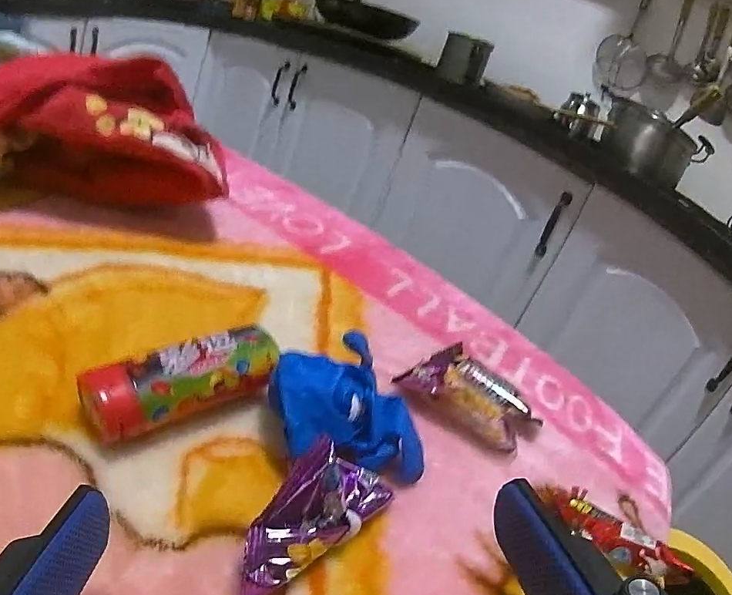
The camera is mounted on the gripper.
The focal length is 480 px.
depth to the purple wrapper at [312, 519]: 6 inches.
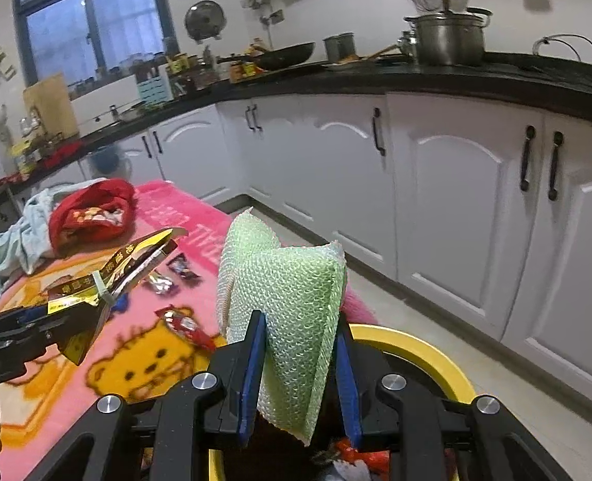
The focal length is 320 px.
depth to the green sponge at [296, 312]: 4 inches.
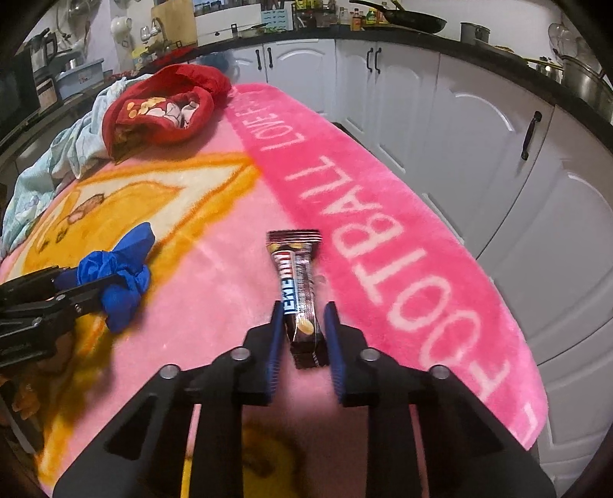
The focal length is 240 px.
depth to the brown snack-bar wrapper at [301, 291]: 5 inches.
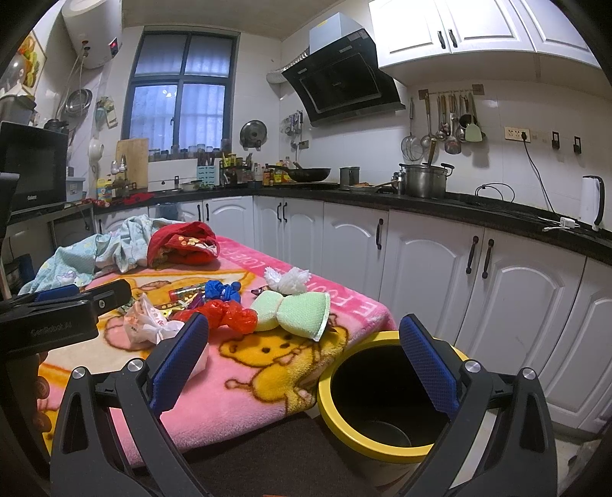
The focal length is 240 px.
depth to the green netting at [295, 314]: 13 inches.
